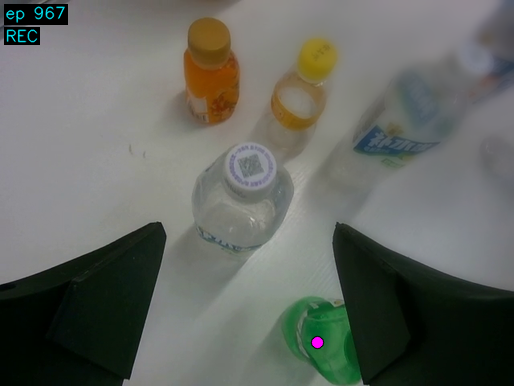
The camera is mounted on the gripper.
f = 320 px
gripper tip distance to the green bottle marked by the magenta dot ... 13 cm
